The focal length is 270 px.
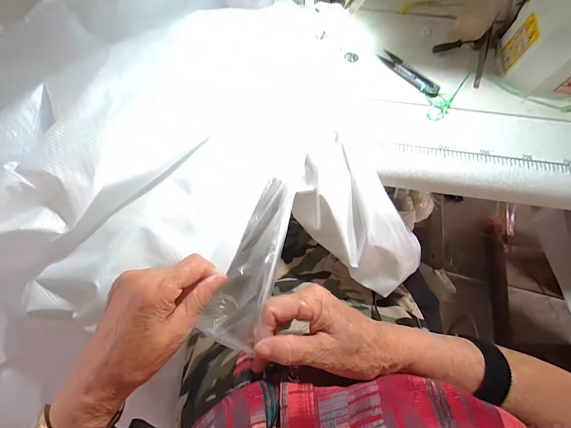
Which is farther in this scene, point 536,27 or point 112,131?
point 536,27

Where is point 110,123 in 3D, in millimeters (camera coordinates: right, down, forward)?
(-160, -83, 242)

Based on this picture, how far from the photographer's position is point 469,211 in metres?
0.906

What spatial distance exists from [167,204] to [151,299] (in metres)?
0.101

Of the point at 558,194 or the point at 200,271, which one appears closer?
the point at 200,271

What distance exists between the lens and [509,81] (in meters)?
0.348

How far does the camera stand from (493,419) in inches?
7.63

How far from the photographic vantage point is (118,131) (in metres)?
0.250

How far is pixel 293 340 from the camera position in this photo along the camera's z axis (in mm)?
211

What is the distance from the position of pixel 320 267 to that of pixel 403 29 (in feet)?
1.281

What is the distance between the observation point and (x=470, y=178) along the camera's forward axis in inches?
12.74

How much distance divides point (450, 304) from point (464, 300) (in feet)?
0.214

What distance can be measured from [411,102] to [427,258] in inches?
25.13

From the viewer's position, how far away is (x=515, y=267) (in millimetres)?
874

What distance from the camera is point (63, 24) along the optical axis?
1.216 feet

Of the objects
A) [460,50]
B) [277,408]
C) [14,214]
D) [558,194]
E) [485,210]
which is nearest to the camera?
[277,408]

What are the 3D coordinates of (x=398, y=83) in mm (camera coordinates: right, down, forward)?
(153, -178, 362)

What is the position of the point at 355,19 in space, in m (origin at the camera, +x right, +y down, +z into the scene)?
(0.105, -0.290, 0.398)

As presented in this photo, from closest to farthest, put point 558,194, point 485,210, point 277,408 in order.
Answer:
point 277,408, point 558,194, point 485,210

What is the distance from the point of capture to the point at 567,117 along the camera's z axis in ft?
1.104

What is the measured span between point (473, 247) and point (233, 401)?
93.5cm

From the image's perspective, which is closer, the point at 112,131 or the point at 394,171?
the point at 112,131

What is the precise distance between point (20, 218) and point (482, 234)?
1.112 m
